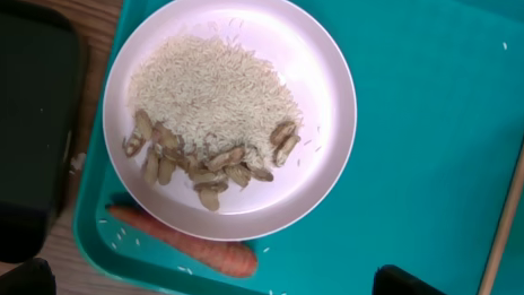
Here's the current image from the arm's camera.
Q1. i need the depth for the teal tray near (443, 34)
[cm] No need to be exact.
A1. 28

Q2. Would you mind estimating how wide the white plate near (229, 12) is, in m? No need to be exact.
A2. 0.19

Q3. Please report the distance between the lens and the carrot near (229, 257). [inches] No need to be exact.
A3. 11

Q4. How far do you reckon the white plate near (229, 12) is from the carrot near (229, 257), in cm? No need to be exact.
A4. 19

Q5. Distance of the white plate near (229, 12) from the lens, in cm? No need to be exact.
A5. 27

